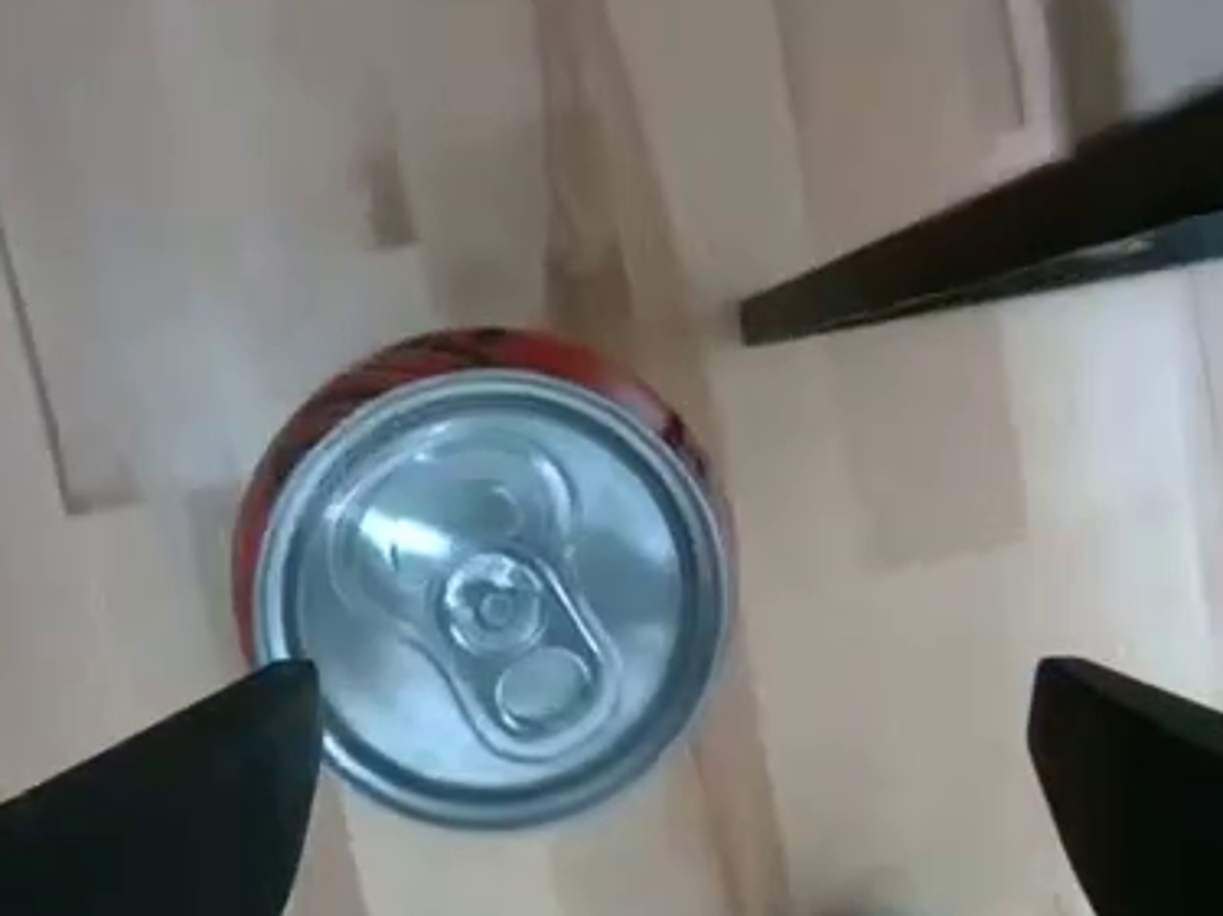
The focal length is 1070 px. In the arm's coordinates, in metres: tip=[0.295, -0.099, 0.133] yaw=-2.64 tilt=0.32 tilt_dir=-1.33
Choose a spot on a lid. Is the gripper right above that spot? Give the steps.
Lid: at (494, 572)
Where the gripper would land: (677, 682)
Error right in the image ≈ -0.021 m
Error up in the image ≈ 0.013 m
Image right, in the arm's axes = (cos(yaw), sin(yaw)) = (cos(-2.64), sin(-2.64)) = (-0.877, -0.481)
Image up, in the arm's axes = (-sin(yaw), cos(yaw)) = (0.481, -0.877)
Move = error right × image right + error up × image up = -0.021 × (-0.877, -0.481) + 0.013 × (0.481, -0.877) = (0.025, -0.001) m
New position = tip + move = (0.295, -0.099) + (0.025, -0.001) = (0.320, -0.100) m
Length of the move = √(0.025² + (-0.001)²) = 0.025 m
Lined up (within 0.02 m)? 0.025 ≥ 0.02, so no
